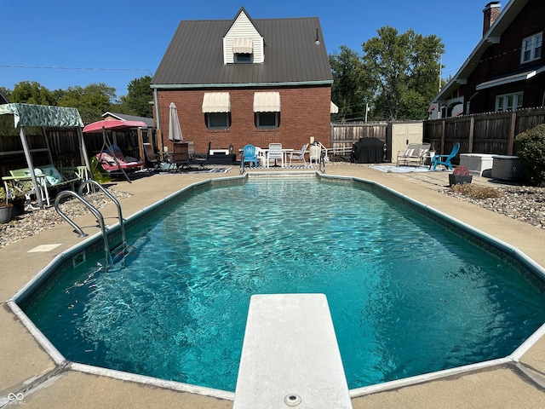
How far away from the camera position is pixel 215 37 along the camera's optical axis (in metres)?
21.9

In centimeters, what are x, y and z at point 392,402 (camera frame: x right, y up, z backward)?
(72, -118, -223)

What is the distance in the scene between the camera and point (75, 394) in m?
2.34

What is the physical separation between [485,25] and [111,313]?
25.1 m

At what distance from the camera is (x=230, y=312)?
4207mm

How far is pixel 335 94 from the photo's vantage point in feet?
192

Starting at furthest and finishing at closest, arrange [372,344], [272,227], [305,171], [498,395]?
[305,171] → [272,227] → [372,344] → [498,395]

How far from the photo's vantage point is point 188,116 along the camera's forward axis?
19.4 metres

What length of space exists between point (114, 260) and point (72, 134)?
7858mm

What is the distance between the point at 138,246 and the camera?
6418 mm

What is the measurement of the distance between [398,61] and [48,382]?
60061mm

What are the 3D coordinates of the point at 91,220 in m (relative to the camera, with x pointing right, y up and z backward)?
(-3.47, -0.30, -7.14)

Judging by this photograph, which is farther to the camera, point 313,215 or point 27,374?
point 313,215

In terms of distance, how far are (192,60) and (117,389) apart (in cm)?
2054

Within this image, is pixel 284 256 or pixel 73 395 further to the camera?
pixel 284 256

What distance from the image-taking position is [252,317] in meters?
2.42

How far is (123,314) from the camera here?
13.5 ft

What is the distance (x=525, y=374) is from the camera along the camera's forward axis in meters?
2.48

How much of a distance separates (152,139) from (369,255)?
15.3 metres

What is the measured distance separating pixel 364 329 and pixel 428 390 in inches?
59.7

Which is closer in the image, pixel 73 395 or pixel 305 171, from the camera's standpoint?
pixel 73 395

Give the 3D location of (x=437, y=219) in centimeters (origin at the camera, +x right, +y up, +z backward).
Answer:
(319, -29, -722)

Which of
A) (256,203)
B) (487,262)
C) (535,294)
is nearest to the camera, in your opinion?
(535,294)
